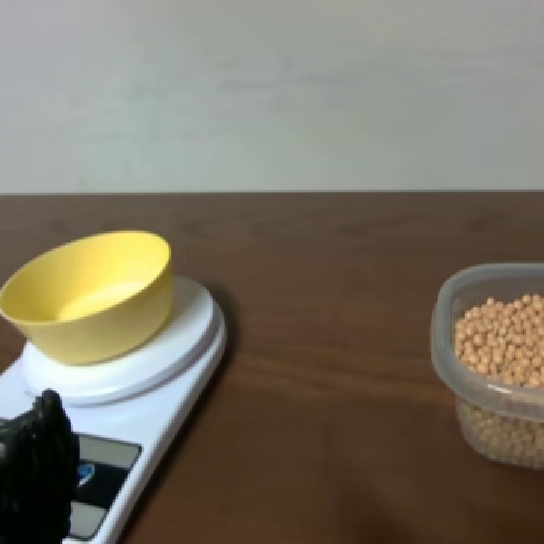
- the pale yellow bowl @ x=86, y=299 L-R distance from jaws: left by 174 millimeters
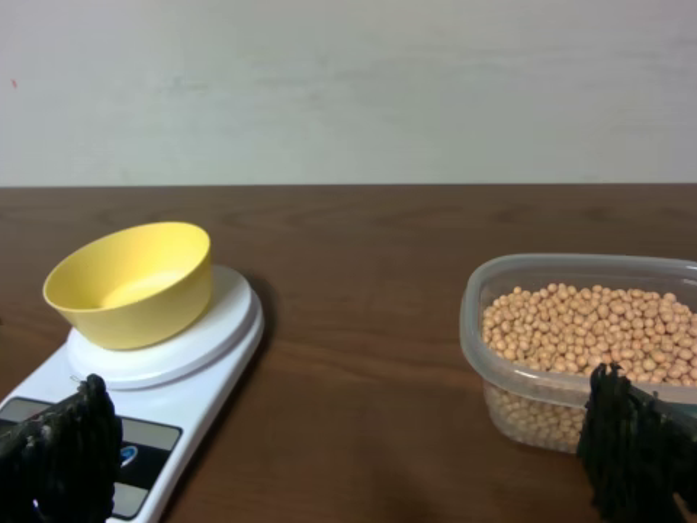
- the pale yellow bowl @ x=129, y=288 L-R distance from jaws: left by 174 millimeters
